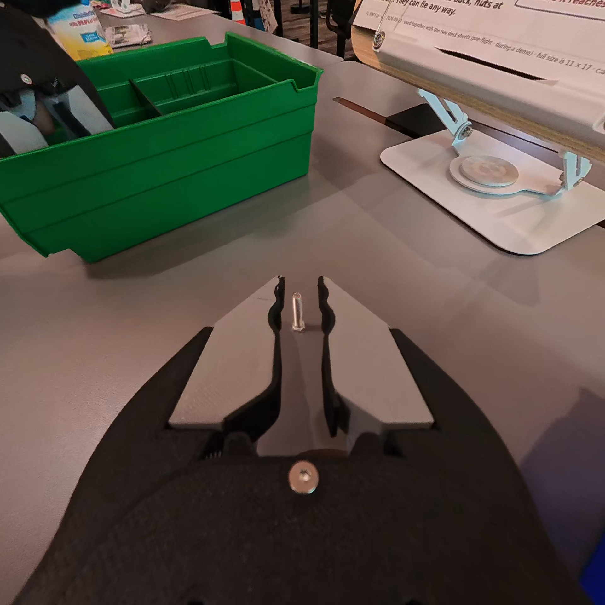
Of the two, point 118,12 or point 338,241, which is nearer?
point 338,241

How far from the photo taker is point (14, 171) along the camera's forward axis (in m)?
0.169

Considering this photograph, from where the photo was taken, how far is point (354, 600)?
3.6 cm

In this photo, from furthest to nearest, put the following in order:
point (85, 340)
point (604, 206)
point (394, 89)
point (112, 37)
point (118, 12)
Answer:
point (118, 12), point (112, 37), point (394, 89), point (604, 206), point (85, 340)

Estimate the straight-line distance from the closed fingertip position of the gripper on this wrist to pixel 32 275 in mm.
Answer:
276

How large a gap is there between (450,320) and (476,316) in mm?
22

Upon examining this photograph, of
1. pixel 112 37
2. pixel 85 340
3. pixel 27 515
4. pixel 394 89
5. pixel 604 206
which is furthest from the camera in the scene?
pixel 112 37

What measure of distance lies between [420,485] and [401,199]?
0.996 feet

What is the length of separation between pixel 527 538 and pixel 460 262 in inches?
9.24

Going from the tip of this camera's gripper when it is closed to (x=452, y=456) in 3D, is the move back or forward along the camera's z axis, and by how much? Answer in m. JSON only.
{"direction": "back", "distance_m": 0.096}

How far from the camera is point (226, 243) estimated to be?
26.2 centimetres

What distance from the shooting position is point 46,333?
0.209 metres

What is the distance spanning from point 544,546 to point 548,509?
0.148m

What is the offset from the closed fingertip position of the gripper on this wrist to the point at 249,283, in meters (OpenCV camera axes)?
(-0.048, -0.004, 0.079)

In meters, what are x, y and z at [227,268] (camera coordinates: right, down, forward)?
(-0.071, -0.032, 0.243)

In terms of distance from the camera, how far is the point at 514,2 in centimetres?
16.7

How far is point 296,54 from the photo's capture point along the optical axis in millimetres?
621

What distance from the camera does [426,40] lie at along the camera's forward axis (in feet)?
0.669

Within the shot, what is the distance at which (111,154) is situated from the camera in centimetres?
19.3

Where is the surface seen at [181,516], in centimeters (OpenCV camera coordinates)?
(-2.1, 3.7, 4.4)

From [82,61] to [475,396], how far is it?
50.5 centimetres

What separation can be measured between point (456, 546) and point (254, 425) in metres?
0.048

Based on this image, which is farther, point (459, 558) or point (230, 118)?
point (230, 118)

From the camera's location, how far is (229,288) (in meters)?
0.229

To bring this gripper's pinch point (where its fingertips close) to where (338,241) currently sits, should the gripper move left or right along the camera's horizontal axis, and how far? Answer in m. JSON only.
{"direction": "right", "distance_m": 0.037}

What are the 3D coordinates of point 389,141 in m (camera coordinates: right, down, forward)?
(0.127, -0.235, 0.370)

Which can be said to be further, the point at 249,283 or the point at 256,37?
the point at 256,37
